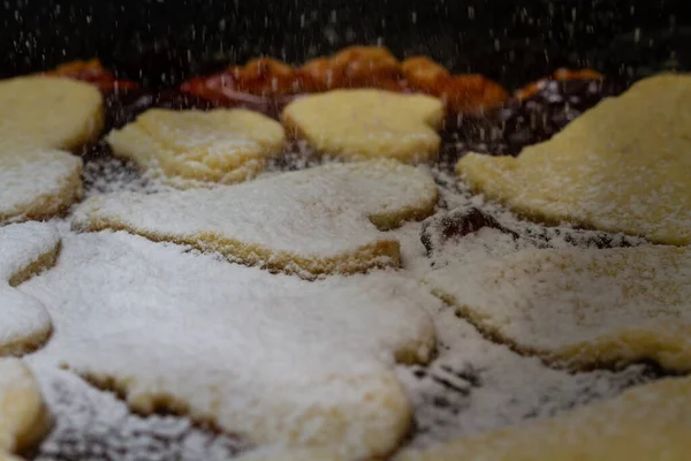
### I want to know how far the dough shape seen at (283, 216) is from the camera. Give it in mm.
171

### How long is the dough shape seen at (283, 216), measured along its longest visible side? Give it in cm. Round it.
6

